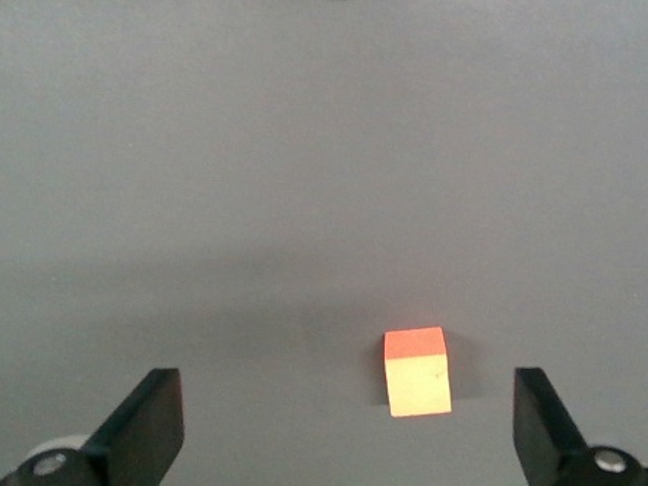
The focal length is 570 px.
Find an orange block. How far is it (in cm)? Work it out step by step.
Pixel: (414, 353)
Opposite edges: (413, 330), (421, 415)
Size in the image = √((421 - 413)² + (415 - 330)²) = 85 px
Actual size ≈ 8.3 cm
Distance from the camera = focal length · actual size / size in the image = 570 · 8.3 / 85 = 55.7 cm
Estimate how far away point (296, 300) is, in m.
0.60
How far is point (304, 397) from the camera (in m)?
0.62
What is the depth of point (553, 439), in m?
0.11
